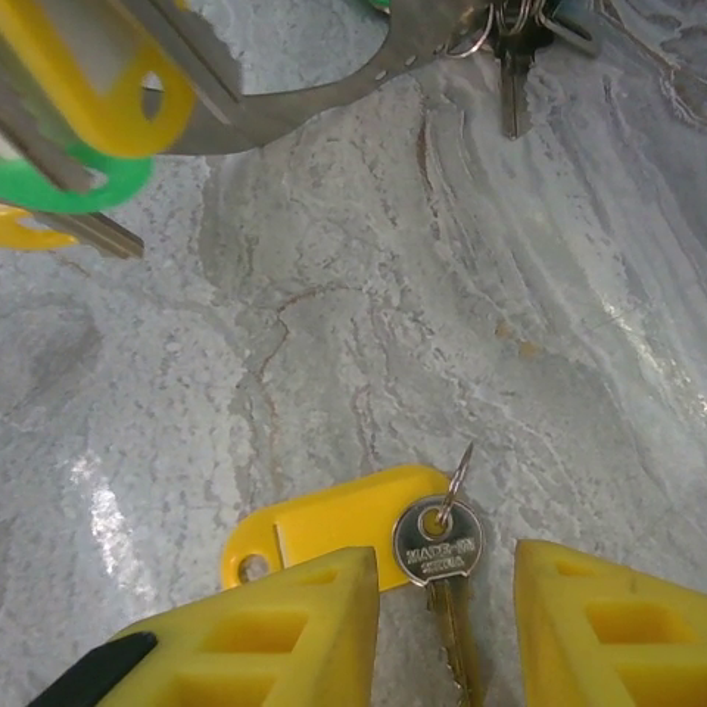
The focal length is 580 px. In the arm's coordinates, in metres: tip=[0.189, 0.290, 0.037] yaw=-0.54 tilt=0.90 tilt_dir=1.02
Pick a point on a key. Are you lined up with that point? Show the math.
Key: pixel (436, 556)
Going straight down, the gripper lands at: (446, 581)
Gap right in the image ≈ -0.003 m
Gap up in the image ≈ 0.004 m
Image right, in the arm's axes = (cos(yaw), sin(yaw)) = (cos(-0.54), sin(-0.54)) = (0.858, -0.514)
Image up, in the arm's axes = (-sin(yaw), cos(yaw)) = (0.514, 0.858)
Move = gap right · image right + gap up · image up = -0.003 · (0.858, -0.514) + 0.004 · (0.514, 0.858) = (-0.001, 0.005) m
Target = tip + move = (0.189, 0.290) + (-0.001, 0.005) = (0.188, 0.295) m
Distance to move = √((-0.001)² + 0.005²) = 0.005 m
Lined up (within 0.02 m)? 0.005 < 0.02, so yes
